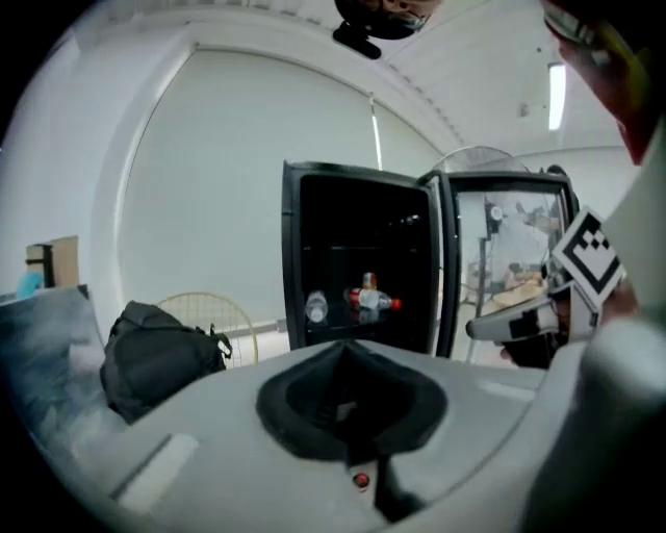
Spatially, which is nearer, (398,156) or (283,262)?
(283,262)

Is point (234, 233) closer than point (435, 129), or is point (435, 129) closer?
point (234, 233)

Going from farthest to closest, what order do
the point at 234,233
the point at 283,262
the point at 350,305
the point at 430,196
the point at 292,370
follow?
the point at 234,233, the point at 350,305, the point at 430,196, the point at 283,262, the point at 292,370

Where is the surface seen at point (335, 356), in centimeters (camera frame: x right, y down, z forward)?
(-0.2, 6.0, 9.4)

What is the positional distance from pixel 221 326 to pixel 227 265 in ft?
1.009

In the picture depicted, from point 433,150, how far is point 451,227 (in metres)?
2.712

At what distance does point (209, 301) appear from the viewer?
61.6 cm

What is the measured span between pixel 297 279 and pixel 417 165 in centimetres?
214.1

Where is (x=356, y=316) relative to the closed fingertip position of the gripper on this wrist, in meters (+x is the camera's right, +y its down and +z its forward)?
(0.044, 0.102, 0.336)

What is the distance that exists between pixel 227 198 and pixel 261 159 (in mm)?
309

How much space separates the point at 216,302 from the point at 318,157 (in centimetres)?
107.7

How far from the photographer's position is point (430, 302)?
0.364 m

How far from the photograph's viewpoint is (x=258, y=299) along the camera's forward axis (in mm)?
795

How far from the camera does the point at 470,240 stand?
30.9 cm

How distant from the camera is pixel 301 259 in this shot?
302mm

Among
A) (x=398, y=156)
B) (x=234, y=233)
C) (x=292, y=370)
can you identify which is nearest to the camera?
(x=292, y=370)

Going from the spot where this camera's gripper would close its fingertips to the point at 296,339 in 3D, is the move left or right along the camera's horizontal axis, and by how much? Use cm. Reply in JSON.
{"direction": "left", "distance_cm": 9.2}

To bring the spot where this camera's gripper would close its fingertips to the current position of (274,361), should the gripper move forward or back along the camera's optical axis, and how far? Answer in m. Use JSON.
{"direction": "back", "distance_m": 0.035}

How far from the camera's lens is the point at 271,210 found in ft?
2.702

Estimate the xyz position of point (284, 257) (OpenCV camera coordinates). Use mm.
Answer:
(-102, -12, 290)

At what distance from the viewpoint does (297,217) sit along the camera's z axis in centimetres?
29.3

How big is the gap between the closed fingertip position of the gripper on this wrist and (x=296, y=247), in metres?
0.221

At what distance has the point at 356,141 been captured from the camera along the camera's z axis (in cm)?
113.9

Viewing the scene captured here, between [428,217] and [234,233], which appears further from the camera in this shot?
[234,233]

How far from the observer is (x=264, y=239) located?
81.2 cm

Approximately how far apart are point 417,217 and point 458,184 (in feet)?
0.436

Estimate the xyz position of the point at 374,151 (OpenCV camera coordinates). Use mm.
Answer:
(325, -1035, 1247)
